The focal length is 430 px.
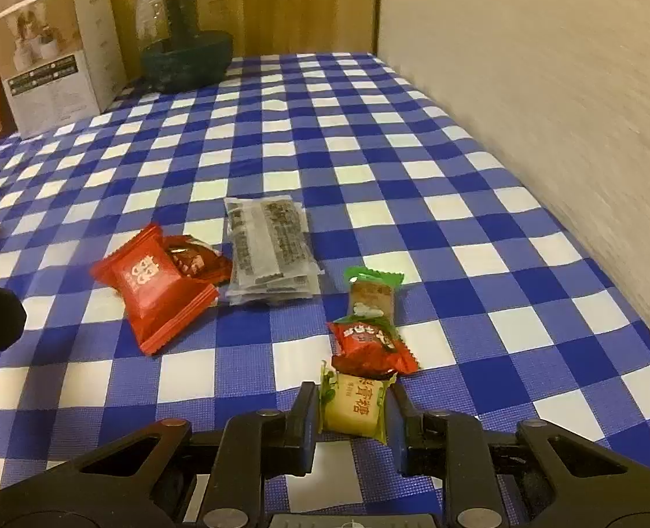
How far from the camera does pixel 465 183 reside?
30.9 cm

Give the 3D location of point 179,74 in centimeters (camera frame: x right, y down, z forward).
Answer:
(-18.4, -23.8, 48.7)

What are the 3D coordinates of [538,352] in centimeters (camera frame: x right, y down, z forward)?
(10.3, 4.2, 18.9)

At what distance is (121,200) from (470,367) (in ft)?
0.905

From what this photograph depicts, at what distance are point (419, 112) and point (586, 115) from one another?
0.208 metres

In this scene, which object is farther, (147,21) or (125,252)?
(147,21)

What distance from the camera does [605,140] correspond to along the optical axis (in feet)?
0.711

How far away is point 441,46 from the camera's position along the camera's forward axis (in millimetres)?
417

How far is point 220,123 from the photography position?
41.6 centimetres

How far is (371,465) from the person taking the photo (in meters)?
0.151

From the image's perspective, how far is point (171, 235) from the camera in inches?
10.05

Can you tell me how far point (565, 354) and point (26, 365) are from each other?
0.281 metres

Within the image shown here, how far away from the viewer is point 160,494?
6.4 cm

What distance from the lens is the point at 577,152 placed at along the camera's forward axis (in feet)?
0.805

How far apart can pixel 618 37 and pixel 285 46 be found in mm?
519

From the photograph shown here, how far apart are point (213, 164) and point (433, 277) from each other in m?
0.210

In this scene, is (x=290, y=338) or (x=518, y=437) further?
(x=290, y=338)

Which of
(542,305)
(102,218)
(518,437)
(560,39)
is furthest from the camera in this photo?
(102,218)

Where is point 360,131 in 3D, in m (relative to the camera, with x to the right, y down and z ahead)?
(0.031, -0.123, 0.387)

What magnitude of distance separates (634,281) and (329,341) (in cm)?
18.2

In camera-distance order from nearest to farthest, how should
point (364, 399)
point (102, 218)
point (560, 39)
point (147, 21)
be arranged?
point (364, 399), point (560, 39), point (102, 218), point (147, 21)

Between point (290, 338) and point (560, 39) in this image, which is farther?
point (560, 39)

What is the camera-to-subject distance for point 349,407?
5.91 inches
